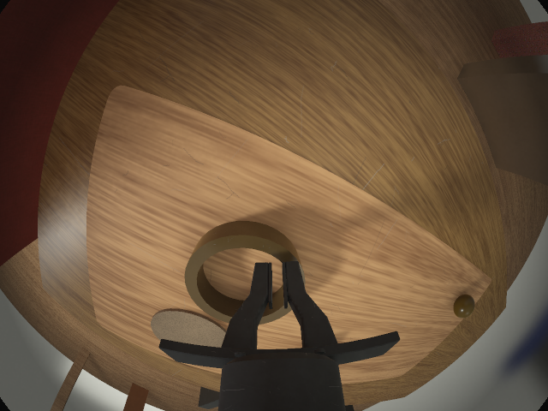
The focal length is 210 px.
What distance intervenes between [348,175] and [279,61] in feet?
0.33

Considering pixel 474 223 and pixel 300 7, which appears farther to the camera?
pixel 474 223

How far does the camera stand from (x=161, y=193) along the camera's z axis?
0.15m

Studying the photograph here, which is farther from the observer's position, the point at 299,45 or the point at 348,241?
the point at 348,241

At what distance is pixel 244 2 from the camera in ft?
0.34

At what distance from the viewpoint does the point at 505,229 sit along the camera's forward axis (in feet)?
3.95

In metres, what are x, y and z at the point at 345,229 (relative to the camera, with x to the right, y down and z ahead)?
(0.061, 0.020, 0.169)

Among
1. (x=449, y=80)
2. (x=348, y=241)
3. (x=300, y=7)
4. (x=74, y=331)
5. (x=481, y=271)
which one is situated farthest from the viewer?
(x=74, y=331)

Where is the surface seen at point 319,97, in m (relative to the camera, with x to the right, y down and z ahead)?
(0.033, -0.078, 0.133)

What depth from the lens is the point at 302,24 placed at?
112 mm

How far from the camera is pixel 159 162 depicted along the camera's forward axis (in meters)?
0.14

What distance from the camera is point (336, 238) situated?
0.17 metres

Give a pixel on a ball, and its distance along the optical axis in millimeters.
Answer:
(464, 306), 208 millimeters

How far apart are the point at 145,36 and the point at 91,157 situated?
113 millimetres

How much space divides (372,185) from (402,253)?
0.09m

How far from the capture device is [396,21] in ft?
0.36

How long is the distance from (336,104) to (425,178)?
11.1cm

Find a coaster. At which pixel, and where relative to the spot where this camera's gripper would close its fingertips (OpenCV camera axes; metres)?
[187,328], offset (-0.101, 0.098, 0.054)

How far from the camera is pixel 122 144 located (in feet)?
0.43
